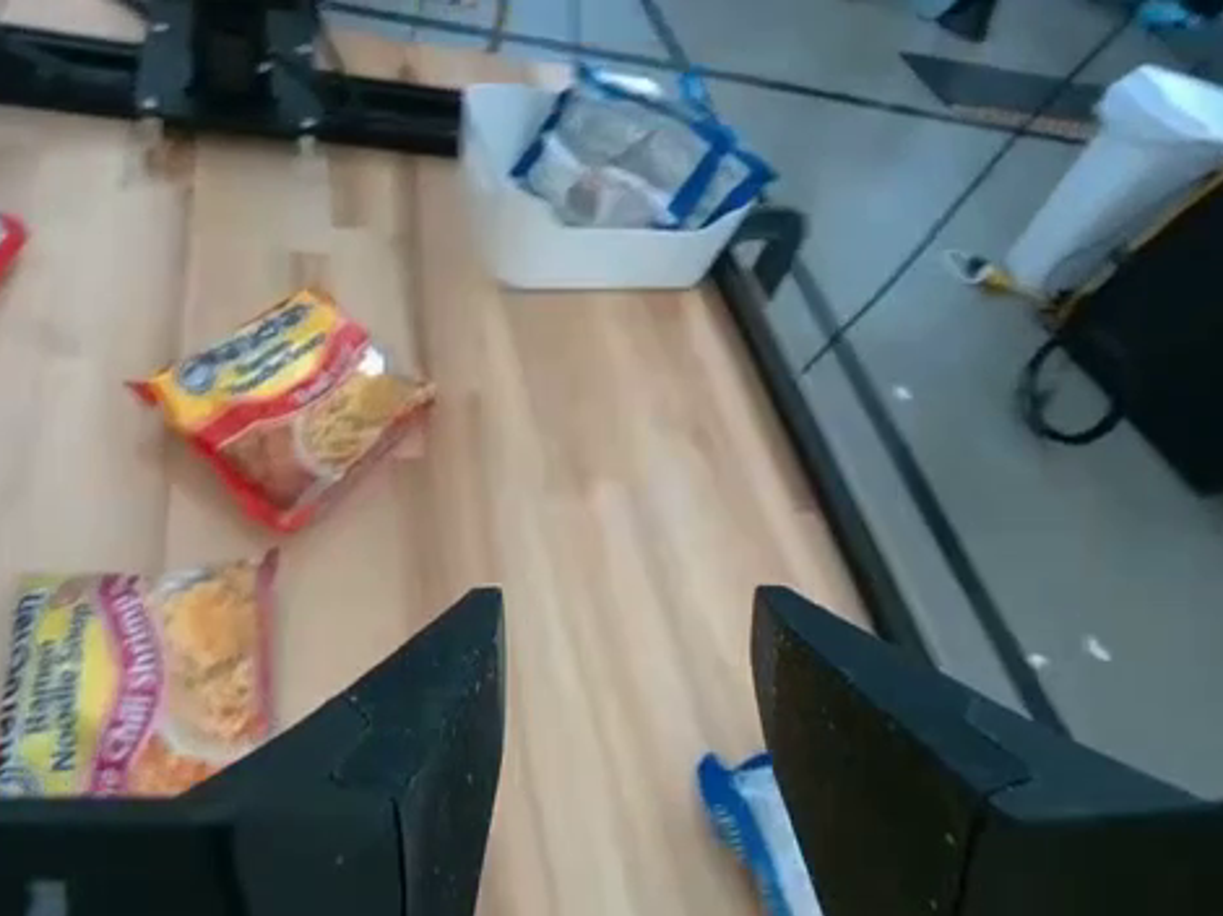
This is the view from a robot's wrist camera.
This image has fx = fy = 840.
Query: Moving the blue-white packet at (636, 160) horizontally to reach the yellow-red Maruchan packet at (134, 714): right or left?
Result: left
Query: To get to the shrimp packet at (290, 402), must the blue-white packet at (636, 160) move right or left in the picture?
Result: left
Query: Assuming the yellow-red Maruchan packet at (134, 714) stays put, should the shrimp packet at (290, 402) be carried down or up in the picture to reach it?
Result: down
Query: With the gripper camera view in mind, would the blue-white packet at (636, 160) be wider than 20 cm?
Result: no
